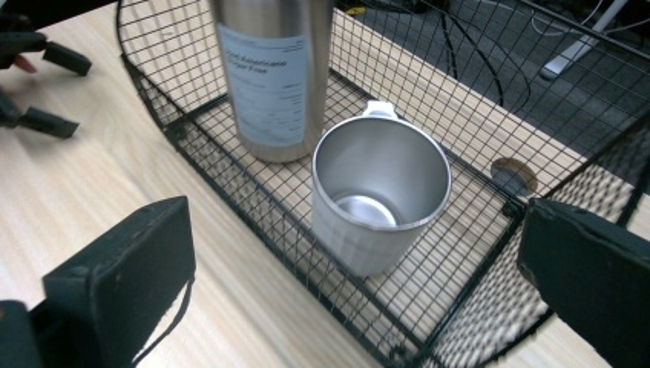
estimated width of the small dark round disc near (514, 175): 0.050 m
